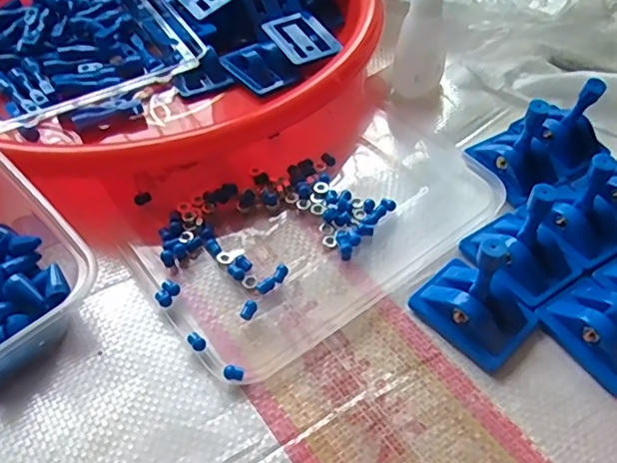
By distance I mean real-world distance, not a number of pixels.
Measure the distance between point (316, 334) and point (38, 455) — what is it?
11.1 cm

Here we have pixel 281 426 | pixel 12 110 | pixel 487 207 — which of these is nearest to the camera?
pixel 281 426

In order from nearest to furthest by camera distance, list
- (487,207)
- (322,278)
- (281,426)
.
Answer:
(281,426)
(322,278)
(487,207)

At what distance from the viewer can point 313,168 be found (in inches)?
11.40

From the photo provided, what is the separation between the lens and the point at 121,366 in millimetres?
222

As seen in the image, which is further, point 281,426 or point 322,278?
point 322,278

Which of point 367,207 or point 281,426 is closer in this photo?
point 281,426

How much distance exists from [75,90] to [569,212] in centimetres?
27.2

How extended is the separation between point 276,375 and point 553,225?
145 millimetres

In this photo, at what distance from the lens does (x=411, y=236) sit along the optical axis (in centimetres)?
26.7

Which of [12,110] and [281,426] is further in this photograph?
[12,110]

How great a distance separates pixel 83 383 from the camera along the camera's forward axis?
0.218 m

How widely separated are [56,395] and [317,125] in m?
0.191

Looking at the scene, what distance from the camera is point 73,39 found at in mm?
353

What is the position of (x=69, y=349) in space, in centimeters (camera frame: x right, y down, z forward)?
(-9.8, 4.8, 22.9)

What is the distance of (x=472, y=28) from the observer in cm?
35.5

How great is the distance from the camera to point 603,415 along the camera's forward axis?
8.31 inches

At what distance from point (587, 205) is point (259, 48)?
0.200m

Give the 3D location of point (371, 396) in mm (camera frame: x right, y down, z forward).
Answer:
(24, 63, 214)

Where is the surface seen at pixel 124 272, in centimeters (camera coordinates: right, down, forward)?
(-8.3, 1.9, 25.4)

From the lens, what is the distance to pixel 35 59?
0.342 meters

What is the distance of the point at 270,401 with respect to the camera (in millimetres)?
214

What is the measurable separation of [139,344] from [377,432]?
101mm
